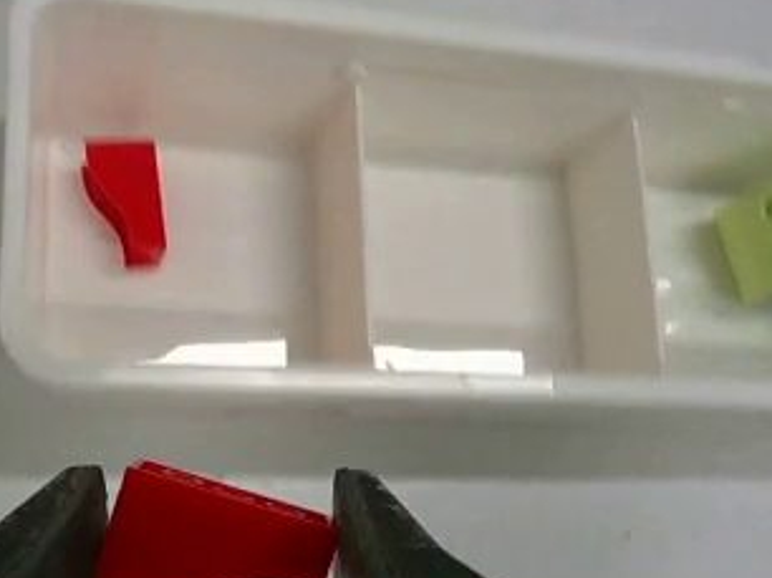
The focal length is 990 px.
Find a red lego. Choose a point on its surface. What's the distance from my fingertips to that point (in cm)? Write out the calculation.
Where the fingertips would meet: pixel (234, 490), depth ≈ 14.9 cm
Red lego: pixel (124, 200), depth ≈ 26.4 cm
Ahead = object depth − fingertip depth = 26.4 − 14.9 = 11.5 cm
Right of the fingertips ≈ -3.4 cm
Down from the fingertips ≈ -6.5 cm
Straight-line distance = √(ahead² + right² + down²) = √(11.5² + (-3.4)² + (-6.5)²) = 13.6 cm
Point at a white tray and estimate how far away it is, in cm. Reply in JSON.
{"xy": [520, 384], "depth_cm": 23.5}
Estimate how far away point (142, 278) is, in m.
0.28
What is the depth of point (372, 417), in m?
0.29
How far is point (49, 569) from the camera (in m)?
0.10
